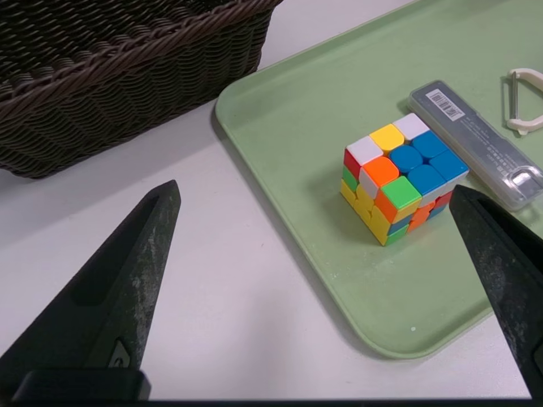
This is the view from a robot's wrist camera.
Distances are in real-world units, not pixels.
The estimated distance from the point at 453,105 to the point at 61,319 is 30 cm.
The point at 61,319 lies at roughly 7 cm from the camera.
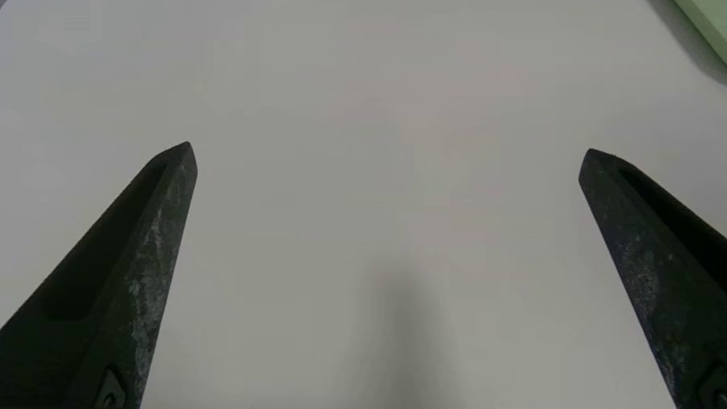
The estimated distance from the point at 674,16 to the point at 185,268 is 30 cm.
The point at 81,106 lies at roughly 27 cm from the camera.
